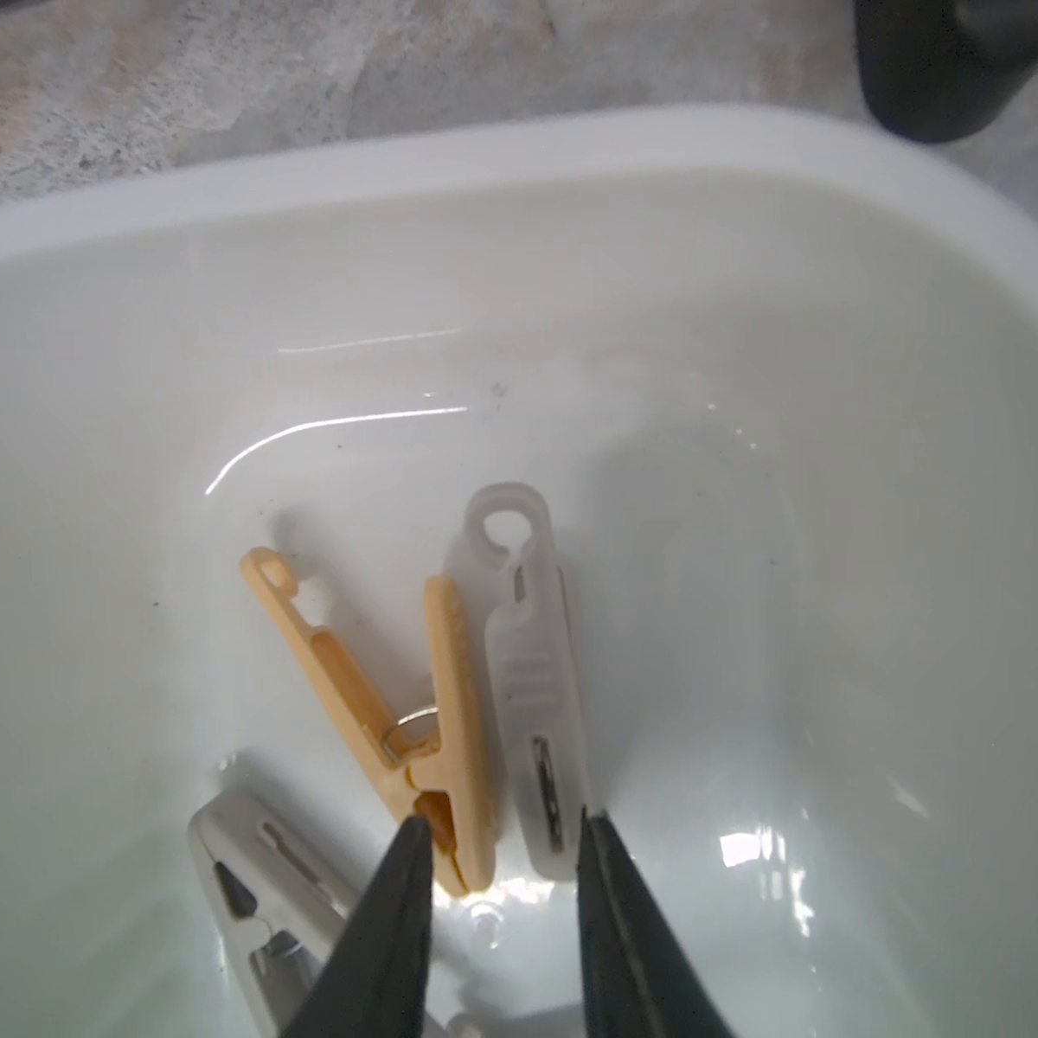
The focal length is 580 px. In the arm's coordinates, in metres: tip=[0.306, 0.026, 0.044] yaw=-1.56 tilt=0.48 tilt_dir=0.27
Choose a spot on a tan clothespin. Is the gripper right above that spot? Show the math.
Tan clothespin: at (463, 762)
Spot straight below the gripper: (531, 811)
Error right in the image ≈ -0.014 m
Error up in the image ≈ 0.007 m
Image right, in the arm's axes = (cos(yaw), sin(yaw)) = (cos(-1.56), sin(-1.56)) = (0.011, -1.000)
Image up, in the arm's axes = (-sin(yaw), cos(yaw)) = (1.000, 0.011)
Move = error right × image right + error up × image up = -0.014 × (0.011, -1.000) + 0.007 × (1.000, 0.011) = (0.007, 0.014) m
New position = tip + move = (0.306, 0.026) + (0.007, 0.014) = (0.313, 0.040) m
Length of the move = √(0.007² + 0.014²) = 0.016 m
Lined up (within 0.02 m)? 0.016 < 0.02, so yes
